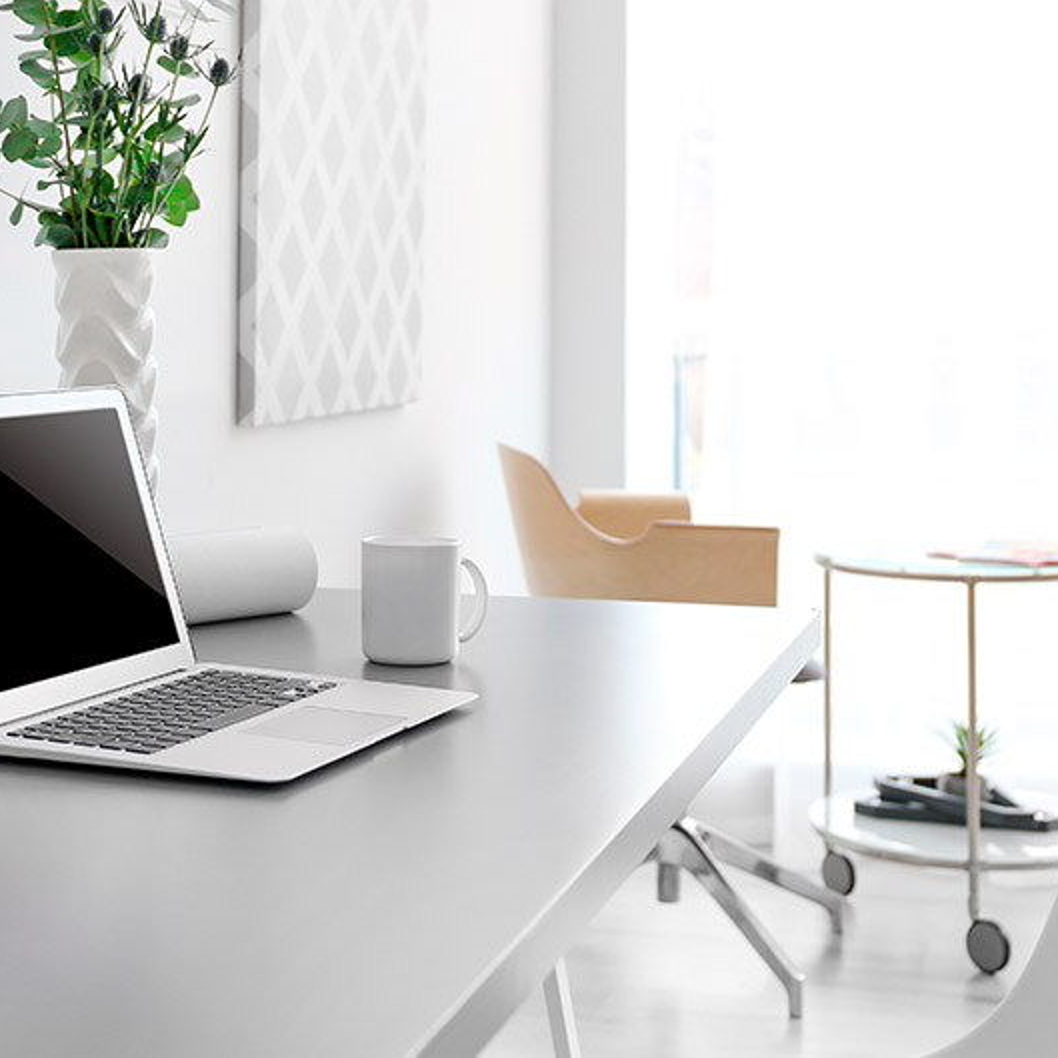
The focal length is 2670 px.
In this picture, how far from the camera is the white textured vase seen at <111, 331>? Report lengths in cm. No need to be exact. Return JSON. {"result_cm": 215}
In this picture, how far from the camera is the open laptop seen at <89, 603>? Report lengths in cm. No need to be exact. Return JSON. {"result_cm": 181}
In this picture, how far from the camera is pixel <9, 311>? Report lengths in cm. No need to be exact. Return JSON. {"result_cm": 228}
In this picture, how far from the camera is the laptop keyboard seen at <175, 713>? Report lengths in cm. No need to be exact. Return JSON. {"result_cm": 172}
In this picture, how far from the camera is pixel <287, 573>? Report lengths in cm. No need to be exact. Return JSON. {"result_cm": 220}
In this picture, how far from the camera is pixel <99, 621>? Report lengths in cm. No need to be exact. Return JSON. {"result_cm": 182}
